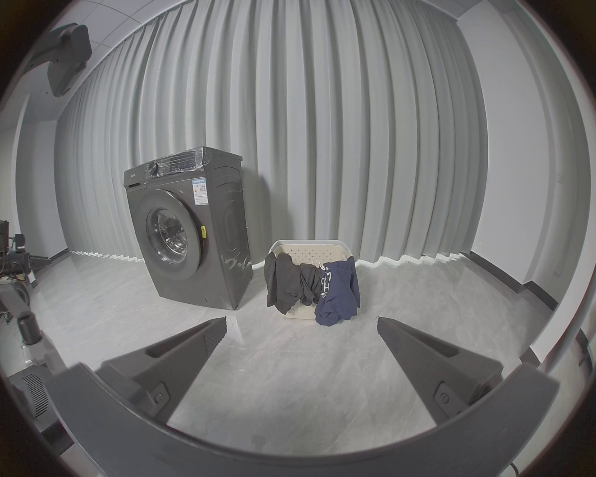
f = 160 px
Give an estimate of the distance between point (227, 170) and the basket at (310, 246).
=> 59.3 cm
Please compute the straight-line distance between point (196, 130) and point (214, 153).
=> 67.4 cm
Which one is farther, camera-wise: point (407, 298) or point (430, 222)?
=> point (430, 222)
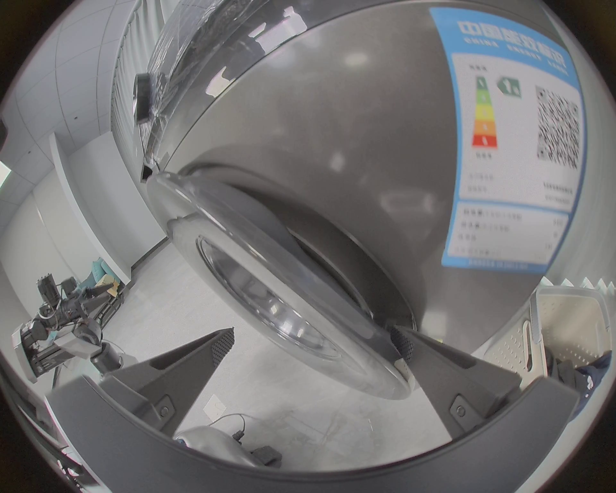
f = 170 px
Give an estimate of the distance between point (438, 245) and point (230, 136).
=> 14.1 cm
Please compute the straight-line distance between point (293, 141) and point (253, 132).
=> 2.8 cm
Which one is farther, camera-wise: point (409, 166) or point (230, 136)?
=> point (230, 136)
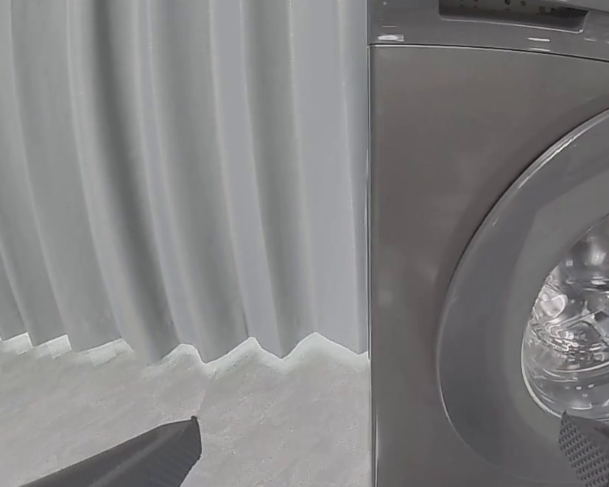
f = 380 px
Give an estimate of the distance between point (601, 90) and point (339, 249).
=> 68.6 cm
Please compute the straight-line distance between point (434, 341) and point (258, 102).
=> 63.3 cm
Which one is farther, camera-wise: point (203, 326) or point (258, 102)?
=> point (203, 326)
